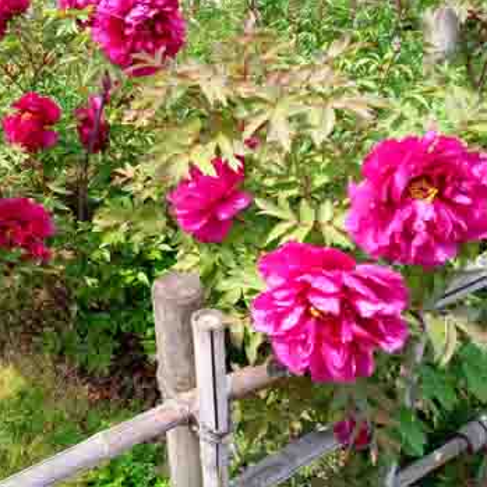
Question: Does pixel x=461, y=324 lie farther from the camera than the pink peony flower at x=330, y=311?
Answer: yes

Question: How distant is the pink peony flower at x=330, y=311 from pixel x=461, y=324? In m, please.
Answer: around 0.253 m

Question: At what distance from the camera does pixel x=385, y=158 appear? In m, please.
Answer: around 0.892 m

Question: how far away is pixel x=454, y=152 from the camera in this shot
In m, please.
Answer: around 0.888 m

